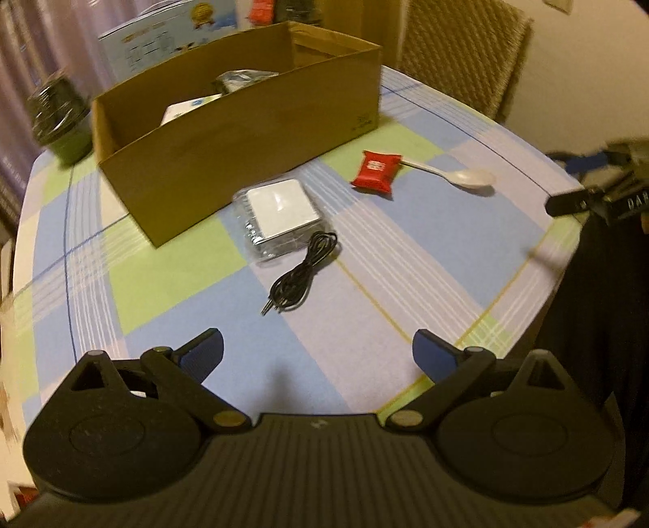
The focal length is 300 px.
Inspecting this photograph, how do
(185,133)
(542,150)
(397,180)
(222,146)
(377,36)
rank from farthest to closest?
(377,36) > (542,150) > (397,180) > (222,146) > (185,133)

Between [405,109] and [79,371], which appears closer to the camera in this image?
[79,371]

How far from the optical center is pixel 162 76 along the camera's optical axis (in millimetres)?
329

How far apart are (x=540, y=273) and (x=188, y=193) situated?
0.373 m

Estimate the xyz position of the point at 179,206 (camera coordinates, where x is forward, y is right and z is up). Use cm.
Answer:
(27.5, -13.9, 5.0)

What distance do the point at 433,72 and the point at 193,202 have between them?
92.3 cm

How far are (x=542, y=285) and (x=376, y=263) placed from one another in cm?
18.4

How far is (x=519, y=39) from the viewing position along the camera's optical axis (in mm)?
507

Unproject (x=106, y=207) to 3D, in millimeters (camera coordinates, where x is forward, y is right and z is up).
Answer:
(346, -300, 70)

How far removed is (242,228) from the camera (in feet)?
1.009

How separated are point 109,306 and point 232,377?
0.165 meters

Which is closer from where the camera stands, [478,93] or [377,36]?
[478,93]

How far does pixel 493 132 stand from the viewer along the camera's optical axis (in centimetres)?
39.6

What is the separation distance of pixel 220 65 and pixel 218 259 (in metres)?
0.312

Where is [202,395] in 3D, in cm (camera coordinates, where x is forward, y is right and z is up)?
(6.7, -3.0, -3.5)

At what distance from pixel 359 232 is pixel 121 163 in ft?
0.764

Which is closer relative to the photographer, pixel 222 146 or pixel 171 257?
pixel 222 146

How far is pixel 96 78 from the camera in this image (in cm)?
38.6

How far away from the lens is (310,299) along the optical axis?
0.259 meters

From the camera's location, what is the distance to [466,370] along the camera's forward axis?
0.254 feet

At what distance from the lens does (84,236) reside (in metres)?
0.319

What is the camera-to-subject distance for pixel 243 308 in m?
0.258

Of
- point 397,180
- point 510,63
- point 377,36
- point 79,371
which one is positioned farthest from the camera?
point 377,36
